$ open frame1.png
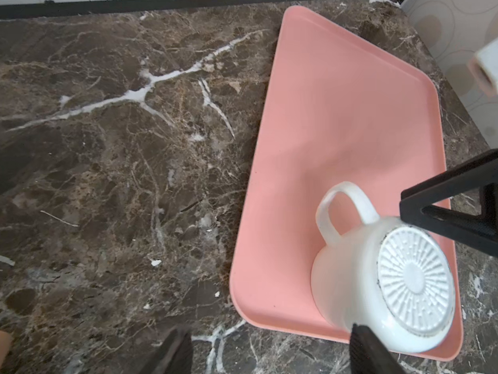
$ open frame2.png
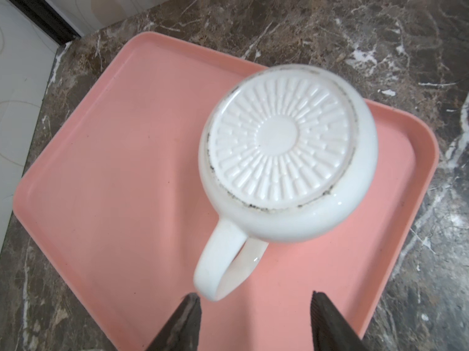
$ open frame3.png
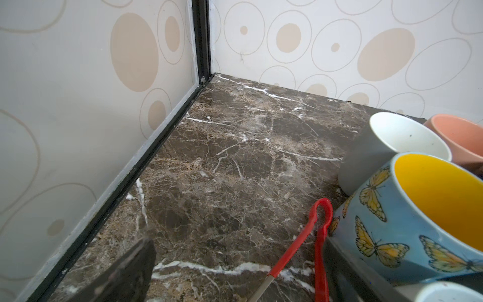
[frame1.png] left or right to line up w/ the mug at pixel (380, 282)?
right
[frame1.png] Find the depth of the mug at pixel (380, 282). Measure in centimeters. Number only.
18.1
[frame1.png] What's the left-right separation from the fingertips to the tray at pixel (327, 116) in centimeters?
right 7.4
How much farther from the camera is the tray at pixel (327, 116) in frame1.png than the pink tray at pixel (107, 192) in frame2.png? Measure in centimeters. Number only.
10.6
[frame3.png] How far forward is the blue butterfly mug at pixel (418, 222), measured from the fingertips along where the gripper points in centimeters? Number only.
2.1
